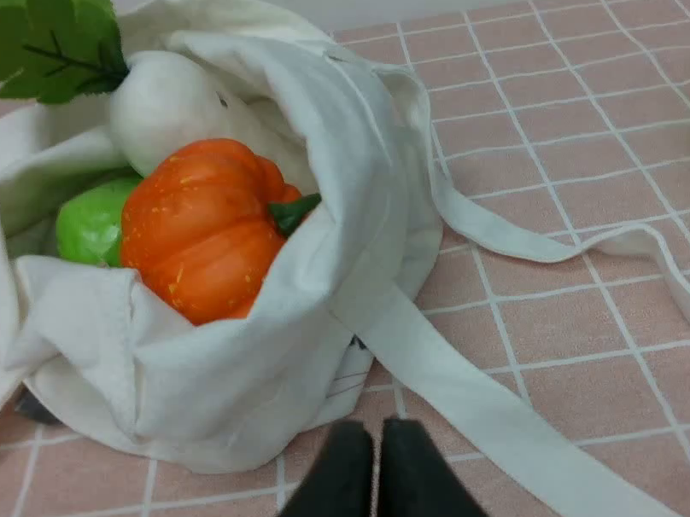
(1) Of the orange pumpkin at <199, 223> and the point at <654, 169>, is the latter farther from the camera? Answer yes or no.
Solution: Yes.
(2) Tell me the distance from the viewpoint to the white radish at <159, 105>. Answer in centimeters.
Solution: About 30.4 centimeters.
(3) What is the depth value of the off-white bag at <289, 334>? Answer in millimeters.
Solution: About 229 millimeters.
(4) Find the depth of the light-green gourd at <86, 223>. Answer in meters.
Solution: About 0.300 meters.
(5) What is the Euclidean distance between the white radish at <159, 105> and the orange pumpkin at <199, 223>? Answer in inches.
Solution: About 2.9 inches.
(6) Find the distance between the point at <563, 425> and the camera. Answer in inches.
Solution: About 11.2 inches.
